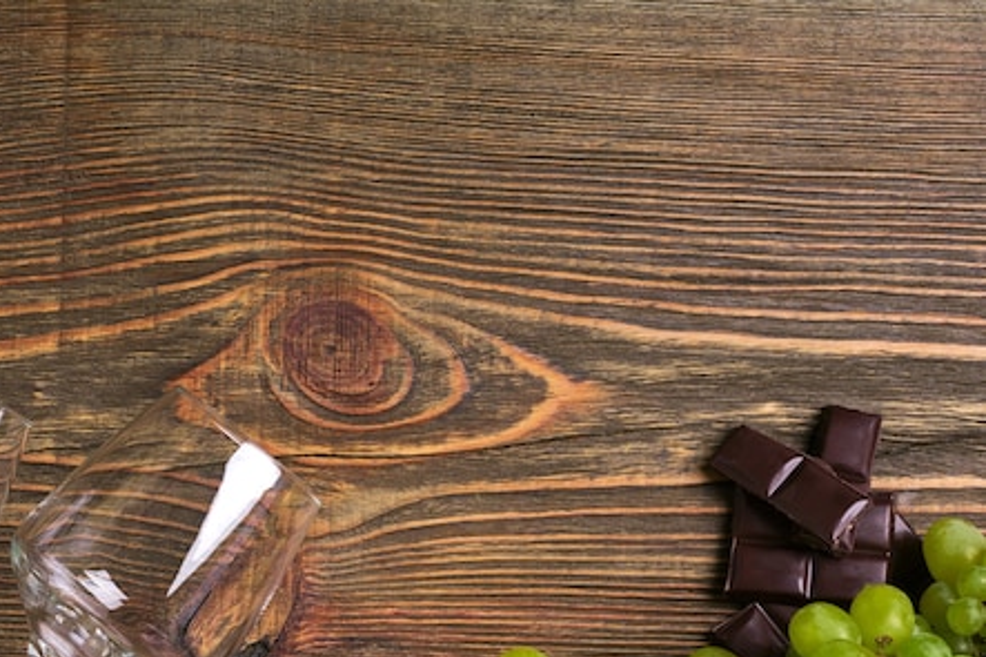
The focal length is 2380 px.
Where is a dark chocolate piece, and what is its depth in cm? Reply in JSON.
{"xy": [802, 573], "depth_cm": 83.9}
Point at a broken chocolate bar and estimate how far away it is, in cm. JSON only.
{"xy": [793, 486], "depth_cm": 83.6}
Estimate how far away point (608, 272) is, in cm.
85.7
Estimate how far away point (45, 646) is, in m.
0.786
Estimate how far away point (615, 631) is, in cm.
84.9
